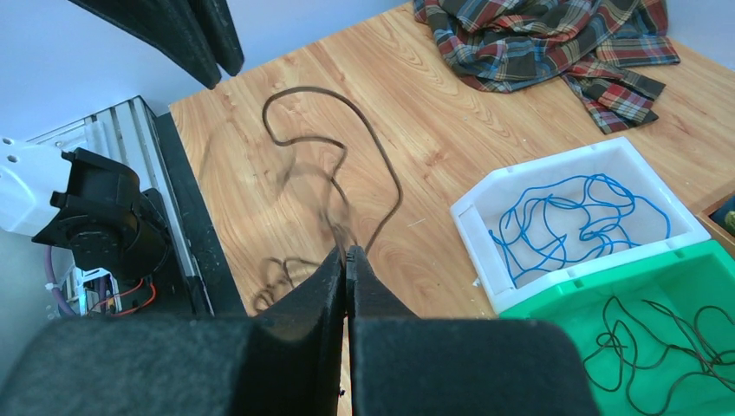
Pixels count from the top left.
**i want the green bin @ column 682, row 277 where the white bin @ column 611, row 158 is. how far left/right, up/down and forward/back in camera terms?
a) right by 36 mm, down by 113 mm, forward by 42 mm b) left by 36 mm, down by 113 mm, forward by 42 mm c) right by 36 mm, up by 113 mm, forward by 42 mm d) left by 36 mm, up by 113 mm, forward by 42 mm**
d

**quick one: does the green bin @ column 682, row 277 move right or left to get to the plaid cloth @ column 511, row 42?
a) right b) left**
b

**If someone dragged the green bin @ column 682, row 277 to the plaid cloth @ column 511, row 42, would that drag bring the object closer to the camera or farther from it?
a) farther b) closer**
a

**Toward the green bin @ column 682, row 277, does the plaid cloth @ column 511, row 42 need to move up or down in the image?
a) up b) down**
b

